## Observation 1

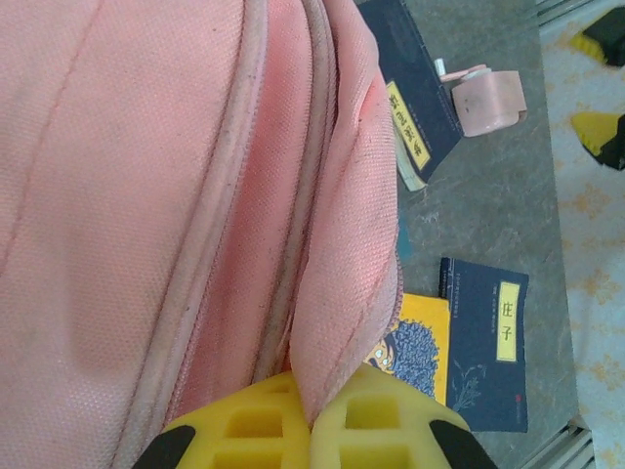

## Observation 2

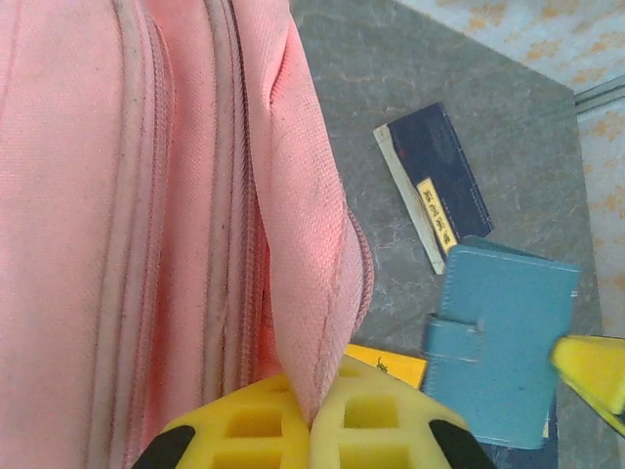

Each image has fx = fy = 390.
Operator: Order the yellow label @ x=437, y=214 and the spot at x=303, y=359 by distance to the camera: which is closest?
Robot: The spot at x=303, y=359
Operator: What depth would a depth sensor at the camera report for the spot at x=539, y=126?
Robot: Approx. 62.9 cm
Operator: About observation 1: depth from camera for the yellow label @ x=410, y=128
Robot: Approx. 40.3 cm
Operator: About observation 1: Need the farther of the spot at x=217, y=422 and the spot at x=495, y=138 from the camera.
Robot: The spot at x=495, y=138
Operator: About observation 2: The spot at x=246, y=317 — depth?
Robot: Approx. 10.2 cm
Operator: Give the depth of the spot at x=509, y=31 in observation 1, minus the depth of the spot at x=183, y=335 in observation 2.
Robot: 48.0 cm
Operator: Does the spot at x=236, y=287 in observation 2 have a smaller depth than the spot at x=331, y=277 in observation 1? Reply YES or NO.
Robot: NO
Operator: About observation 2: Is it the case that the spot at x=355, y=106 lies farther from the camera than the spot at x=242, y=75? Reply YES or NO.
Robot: YES
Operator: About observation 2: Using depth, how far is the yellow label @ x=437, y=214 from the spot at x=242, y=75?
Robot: Approx. 38.6 cm
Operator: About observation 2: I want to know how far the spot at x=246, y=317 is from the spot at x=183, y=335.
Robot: Approx. 1.9 cm
